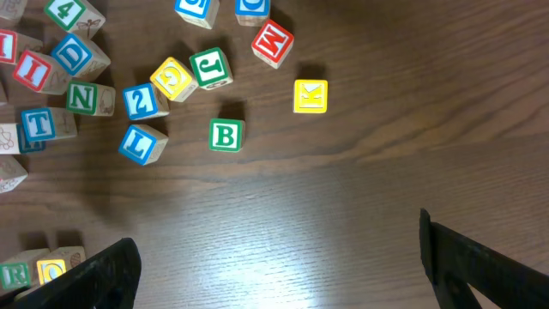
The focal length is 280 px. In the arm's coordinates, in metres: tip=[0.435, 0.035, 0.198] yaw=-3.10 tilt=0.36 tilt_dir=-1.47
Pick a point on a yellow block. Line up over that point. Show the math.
Yellow block: pixel (52, 269)
Where the gripper would land: (277, 173)
Offset right in the picture ≈ -0.231 m
Offset up in the picture ≈ -0.100 m
Picture right, in the arm's axes = (cos(yaw), sin(yaw)) = (cos(-3.10), sin(-3.10)) = (-0.999, -0.042)
Picture up, in the arm's axes = (-sin(yaw), cos(yaw)) = (0.042, -0.999)
Move = offset right × picture right + offset up × picture up = -0.231 × (-0.999, -0.042) + (-0.100) × (0.042, -0.999) = (0.227, 0.110) m
Goal = tip + move = (0.435, 0.035) + (0.227, 0.110) = (0.662, 0.145) m
Length of the move = √(0.227² + 0.110²) = 0.252 m
Already lined up (within 0.02 m)? 0.252 ≥ 0.02, so no
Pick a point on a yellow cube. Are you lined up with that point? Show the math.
Yellow cube: pixel (311, 89)
Where the gripper would land: (277, 173)
Offset right in the picture ≈ 0.033 m
Offset up in the picture ≈ 0.084 m
Picture right, in the arm's axes = (cos(yaw), sin(yaw)) = (cos(-3.10), sin(-3.10)) = (-0.999, -0.042)
Picture up, in the arm's axes = (-sin(yaw), cos(yaw)) = (0.042, -0.999)
Move = offset right × picture right + offset up × picture up = 0.033 × (-0.999, -0.042) + 0.084 × (0.042, -0.999) = (-0.029, -0.085) m
Goal = tip + move = (0.435, 0.035) + (-0.029, -0.085) = (0.406, -0.050) m
Length of the move = √((-0.029)² + (-0.085)²) = 0.090 m
Lined up (within 0.02 m)? 0.090 ≥ 0.02, so no
